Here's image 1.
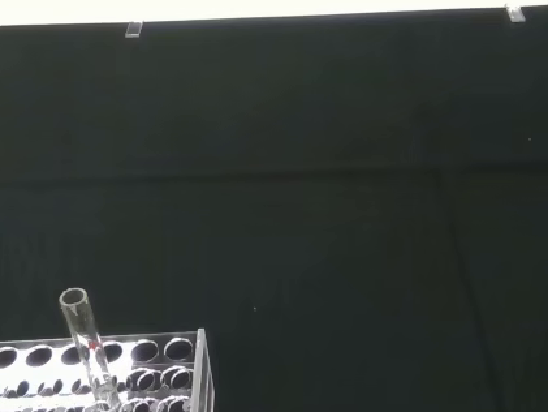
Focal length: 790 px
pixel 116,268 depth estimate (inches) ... 28.2
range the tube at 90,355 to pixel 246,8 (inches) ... 32.6
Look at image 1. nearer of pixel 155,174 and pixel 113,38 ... pixel 155,174
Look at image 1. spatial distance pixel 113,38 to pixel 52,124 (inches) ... 7.7
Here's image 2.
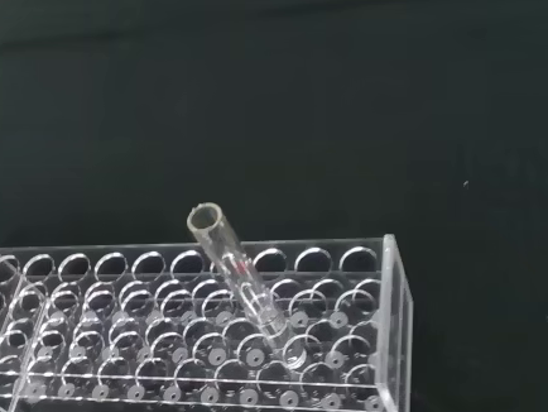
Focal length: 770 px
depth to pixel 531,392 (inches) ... 15.9
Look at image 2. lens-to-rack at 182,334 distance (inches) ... 17.8
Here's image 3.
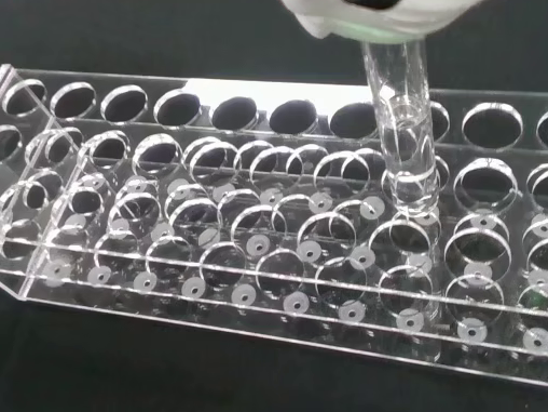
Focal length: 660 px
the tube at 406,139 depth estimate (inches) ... 7.6
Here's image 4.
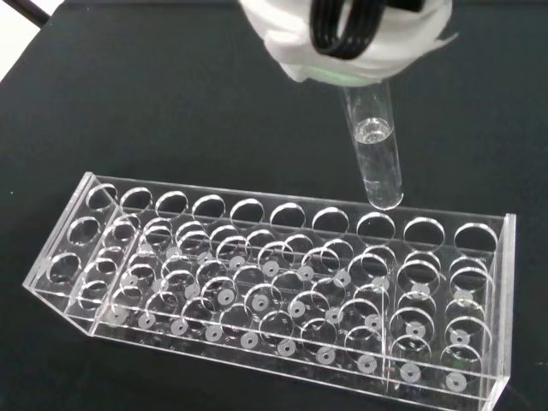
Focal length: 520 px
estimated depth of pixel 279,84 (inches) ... 17.5
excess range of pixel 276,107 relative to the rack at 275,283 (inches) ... 4.1
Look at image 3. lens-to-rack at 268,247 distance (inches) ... 11.3
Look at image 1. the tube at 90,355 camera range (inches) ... 20.1
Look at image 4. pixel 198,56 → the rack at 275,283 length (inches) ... 10.1
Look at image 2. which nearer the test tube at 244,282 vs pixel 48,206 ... test tube at 244,282
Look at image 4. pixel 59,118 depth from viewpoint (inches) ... 18.7
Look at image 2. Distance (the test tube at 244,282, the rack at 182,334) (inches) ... 4.0
